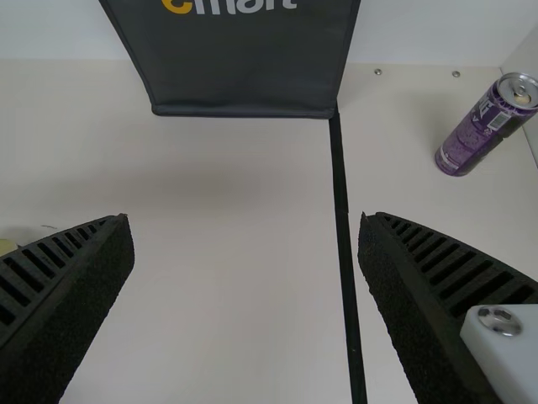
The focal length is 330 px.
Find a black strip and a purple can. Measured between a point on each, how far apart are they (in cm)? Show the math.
Black strip: pixel (357, 380), depth ≈ 38.1 cm
Purple can: pixel (508, 104), depth ≈ 36.9 cm
Offset in the image plane ≈ 35.9 cm
Depth offset = 38.1 - 36.9 = 1.2 cm
Distance = √(offset in the image plane² + depth offset²) = √(35.9² + 1.2²) = 35.9 cm
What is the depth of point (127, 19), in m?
0.378
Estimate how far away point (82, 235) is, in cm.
9.7
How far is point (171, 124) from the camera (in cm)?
52.5
